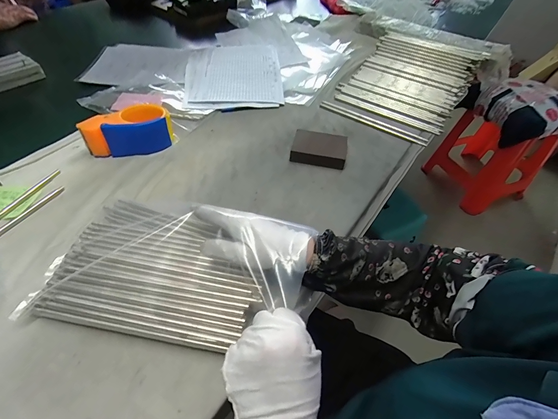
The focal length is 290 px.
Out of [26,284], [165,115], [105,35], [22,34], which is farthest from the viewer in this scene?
[105,35]

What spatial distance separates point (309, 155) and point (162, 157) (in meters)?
0.260

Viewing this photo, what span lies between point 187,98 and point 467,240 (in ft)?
5.223

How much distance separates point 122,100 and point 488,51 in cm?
98.1

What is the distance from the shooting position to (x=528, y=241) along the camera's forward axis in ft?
5.221

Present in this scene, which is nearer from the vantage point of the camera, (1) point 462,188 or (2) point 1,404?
(2) point 1,404

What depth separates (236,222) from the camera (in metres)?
0.342

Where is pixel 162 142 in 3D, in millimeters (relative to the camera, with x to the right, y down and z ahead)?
(-212, -123, 536)

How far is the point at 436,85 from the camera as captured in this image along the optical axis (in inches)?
28.42

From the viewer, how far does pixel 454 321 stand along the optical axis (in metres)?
0.290

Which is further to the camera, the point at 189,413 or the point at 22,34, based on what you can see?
the point at 22,34

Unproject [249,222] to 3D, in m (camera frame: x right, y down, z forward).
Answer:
(-0.034, 0.015, 0.342)

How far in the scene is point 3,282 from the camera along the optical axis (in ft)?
1.168

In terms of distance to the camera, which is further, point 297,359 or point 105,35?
point 105,35

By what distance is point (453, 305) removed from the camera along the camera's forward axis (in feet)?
0.951

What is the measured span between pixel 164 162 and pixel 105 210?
128mm

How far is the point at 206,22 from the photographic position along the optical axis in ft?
3.244

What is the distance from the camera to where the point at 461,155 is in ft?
6.325

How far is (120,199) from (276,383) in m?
0.362

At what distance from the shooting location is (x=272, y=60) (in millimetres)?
785

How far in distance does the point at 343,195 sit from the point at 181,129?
337 mm

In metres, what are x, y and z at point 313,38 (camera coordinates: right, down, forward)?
(0.106, -0.522, 0.900)

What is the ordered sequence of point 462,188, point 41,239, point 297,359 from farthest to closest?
1. point 462,188
2. point 41,239
3. point 297,359
